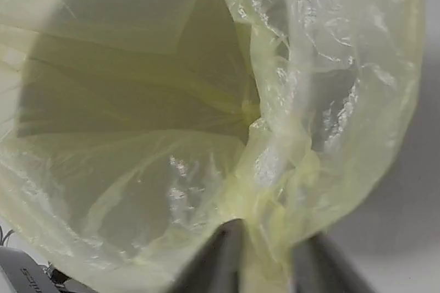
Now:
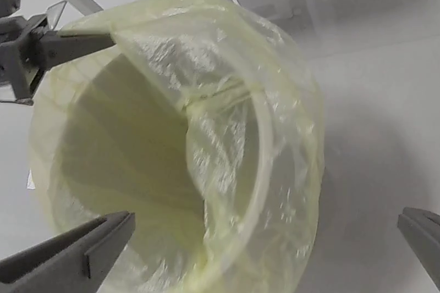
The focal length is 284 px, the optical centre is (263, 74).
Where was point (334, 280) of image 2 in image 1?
[366, 228]
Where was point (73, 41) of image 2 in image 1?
moved
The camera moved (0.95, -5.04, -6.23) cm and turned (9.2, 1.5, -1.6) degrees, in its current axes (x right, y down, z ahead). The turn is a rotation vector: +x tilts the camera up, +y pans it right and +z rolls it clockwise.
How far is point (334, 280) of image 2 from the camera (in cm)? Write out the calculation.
Same point in image 1: (366, 228)
Lens distortion: too large to triangulate
Estimated depth ≈ 31.3 cm
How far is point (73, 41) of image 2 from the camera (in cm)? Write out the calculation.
Same point in image 1: it moved, so can't triangulate
Estimated depth ≈ 22.3 cm
